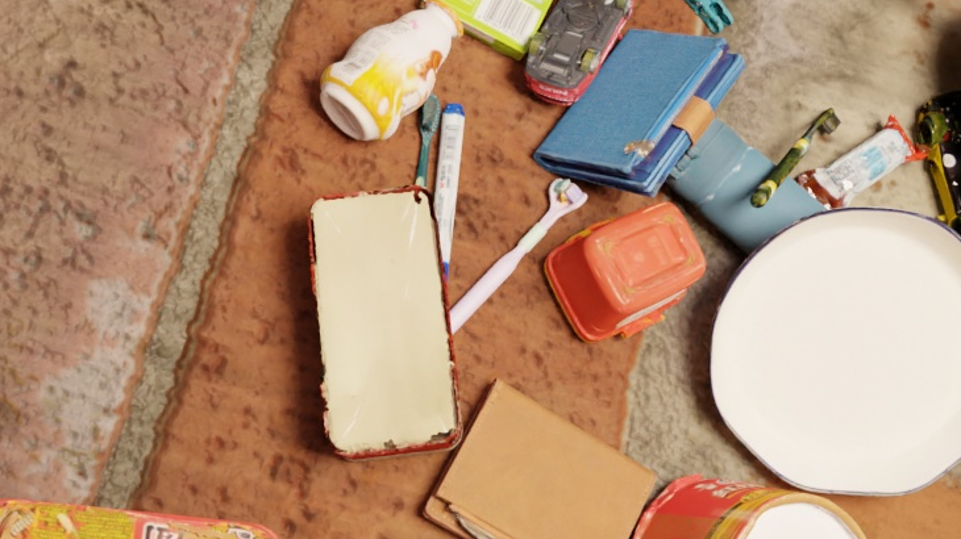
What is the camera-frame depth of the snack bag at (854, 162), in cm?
92.4
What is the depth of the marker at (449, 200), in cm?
84.3
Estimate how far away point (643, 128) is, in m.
0.839
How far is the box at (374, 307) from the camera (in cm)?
77.0
